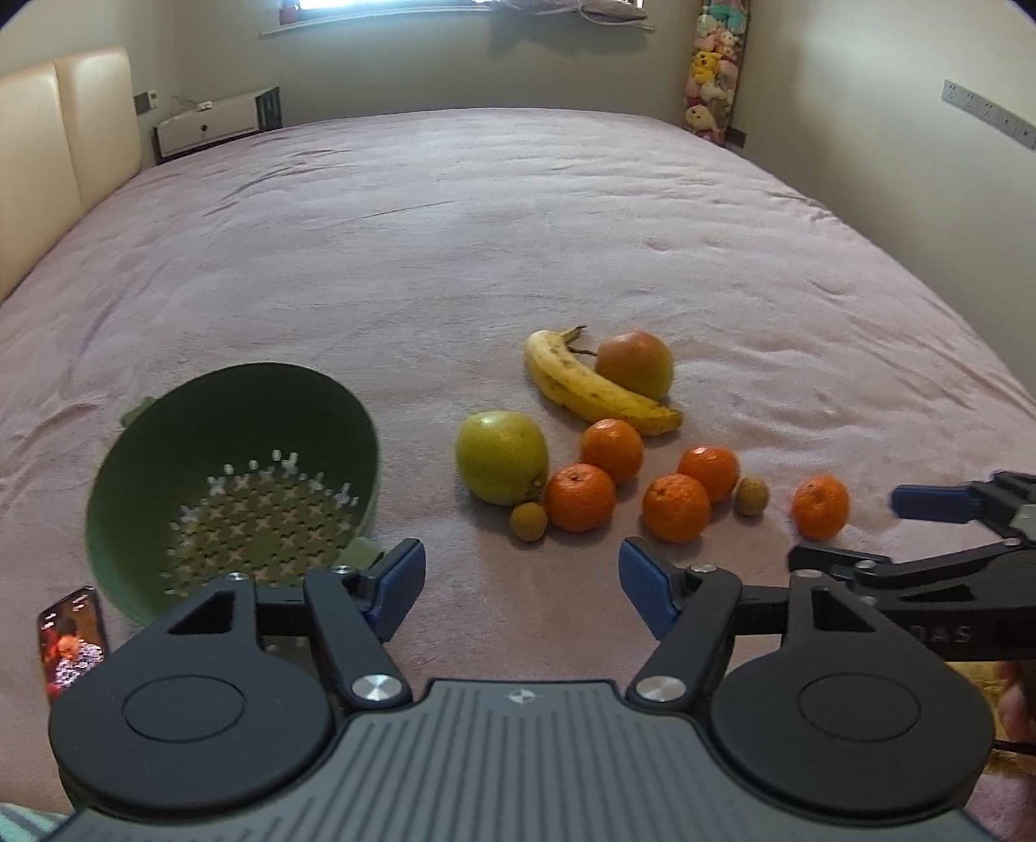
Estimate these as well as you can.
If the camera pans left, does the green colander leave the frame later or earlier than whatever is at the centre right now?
later
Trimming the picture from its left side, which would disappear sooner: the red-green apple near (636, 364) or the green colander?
the green colander
